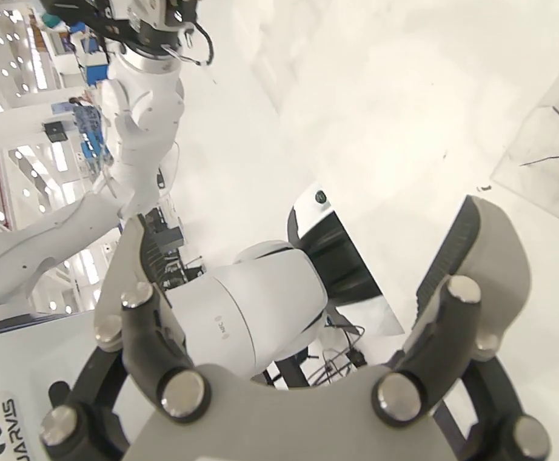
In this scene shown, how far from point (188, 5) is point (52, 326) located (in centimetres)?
43.7

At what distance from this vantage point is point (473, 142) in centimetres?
21.9

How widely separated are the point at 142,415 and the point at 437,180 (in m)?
0.456

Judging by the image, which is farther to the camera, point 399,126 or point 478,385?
point 399,126

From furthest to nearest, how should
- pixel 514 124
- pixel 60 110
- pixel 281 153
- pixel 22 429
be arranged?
1. pixel 60 110
2. pixel 281 153
3. pixel 22 429
4. pixel 514 124

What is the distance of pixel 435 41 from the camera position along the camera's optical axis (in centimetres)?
21.2

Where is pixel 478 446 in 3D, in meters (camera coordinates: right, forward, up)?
(0.047, 0.069, -0.051)

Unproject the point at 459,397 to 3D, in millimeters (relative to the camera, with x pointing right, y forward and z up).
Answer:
(212, 344, -194)

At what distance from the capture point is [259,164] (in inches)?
79.03

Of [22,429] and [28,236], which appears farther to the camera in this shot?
[28,236]

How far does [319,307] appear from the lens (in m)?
0.640

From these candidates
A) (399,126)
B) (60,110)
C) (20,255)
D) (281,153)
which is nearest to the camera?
(399,126)

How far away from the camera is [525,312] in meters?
0.238

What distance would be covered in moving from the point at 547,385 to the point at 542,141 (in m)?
0.212

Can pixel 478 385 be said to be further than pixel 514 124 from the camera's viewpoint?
No

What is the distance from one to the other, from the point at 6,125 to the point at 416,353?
6.397m

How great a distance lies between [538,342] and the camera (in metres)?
0.238

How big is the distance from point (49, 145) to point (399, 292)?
6165 millimetres

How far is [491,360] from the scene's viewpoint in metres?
0.080

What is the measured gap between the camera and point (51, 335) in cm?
38.7

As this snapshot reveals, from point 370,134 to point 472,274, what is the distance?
0.848ft

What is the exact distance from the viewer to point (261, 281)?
1.872ft

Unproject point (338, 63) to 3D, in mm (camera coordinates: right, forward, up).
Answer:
(69, 304, 187)
